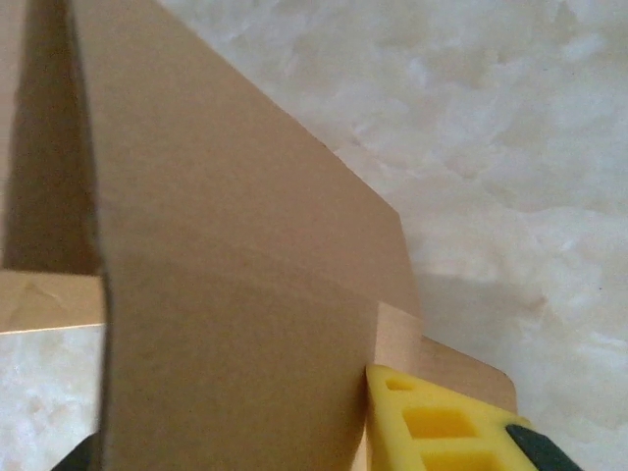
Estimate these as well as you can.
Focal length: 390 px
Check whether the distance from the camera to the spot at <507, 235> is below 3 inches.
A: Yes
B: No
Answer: B
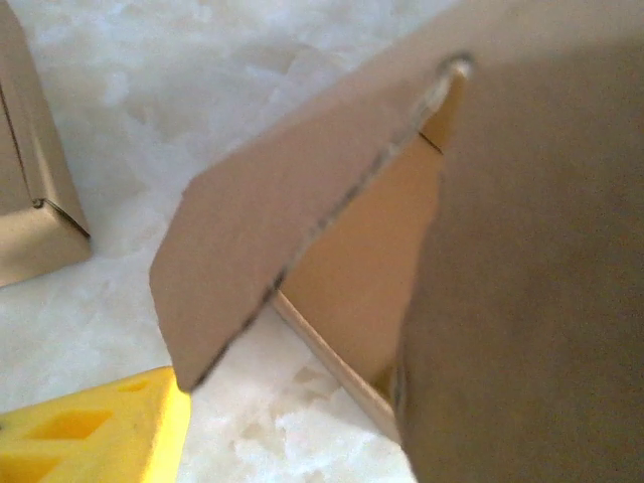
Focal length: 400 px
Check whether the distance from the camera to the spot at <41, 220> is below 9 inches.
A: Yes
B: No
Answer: A
